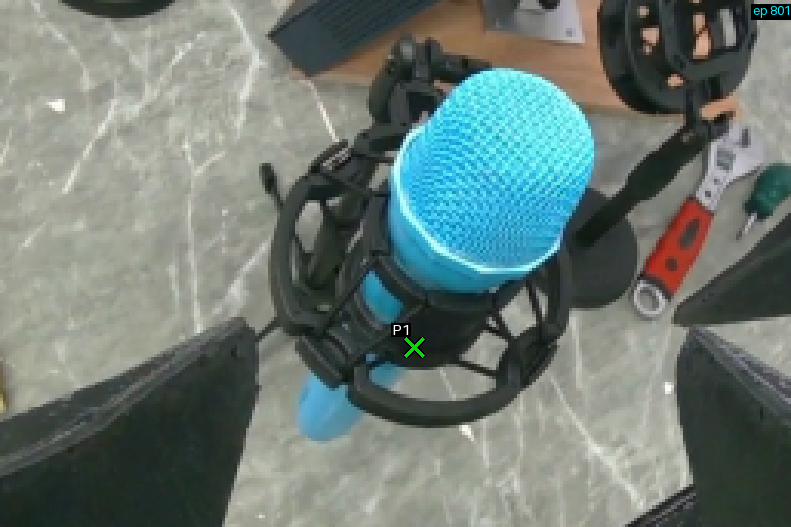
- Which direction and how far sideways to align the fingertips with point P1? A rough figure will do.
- Estimate: 19 mm left.
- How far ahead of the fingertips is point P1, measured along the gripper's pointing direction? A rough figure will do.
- Roughly 38 mm ahead of the tips.
